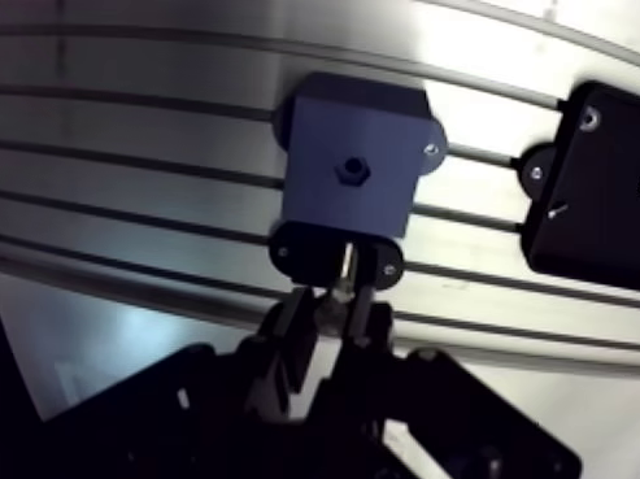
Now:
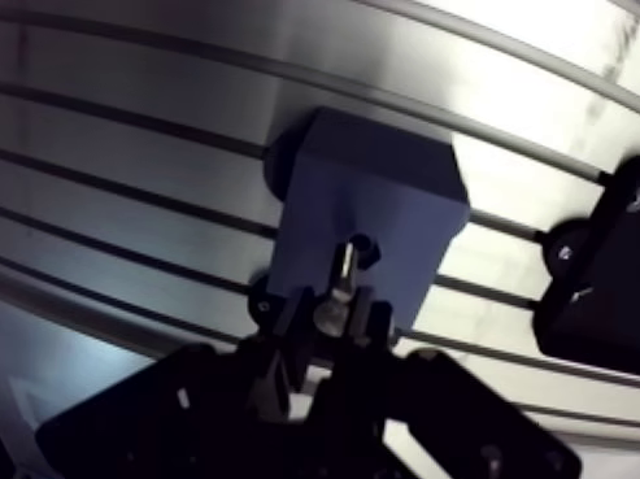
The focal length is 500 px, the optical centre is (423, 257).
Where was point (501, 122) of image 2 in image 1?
[463, 67]
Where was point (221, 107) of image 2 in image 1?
[233, 82]
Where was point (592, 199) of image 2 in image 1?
[554, 124]
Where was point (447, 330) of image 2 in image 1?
[443, 259]
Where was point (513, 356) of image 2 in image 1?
[508, 280]
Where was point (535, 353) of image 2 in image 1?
[527, 275]
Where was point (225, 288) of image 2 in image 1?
[248, 242]
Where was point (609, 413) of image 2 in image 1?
[611, 335]
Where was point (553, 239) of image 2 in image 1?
[524, 163]
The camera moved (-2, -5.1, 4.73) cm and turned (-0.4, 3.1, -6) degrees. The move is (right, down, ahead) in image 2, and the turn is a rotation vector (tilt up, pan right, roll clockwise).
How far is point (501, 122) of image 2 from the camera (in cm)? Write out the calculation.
In image 1: (463, 67)
Lens distortion: too large to triangulate
Estimated depth ≈ 26.0 cm
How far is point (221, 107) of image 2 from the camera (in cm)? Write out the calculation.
In image 1: (233, 82)
Lens distortion: too large to triangulate
Estimated depth ≈ 24.8 cm
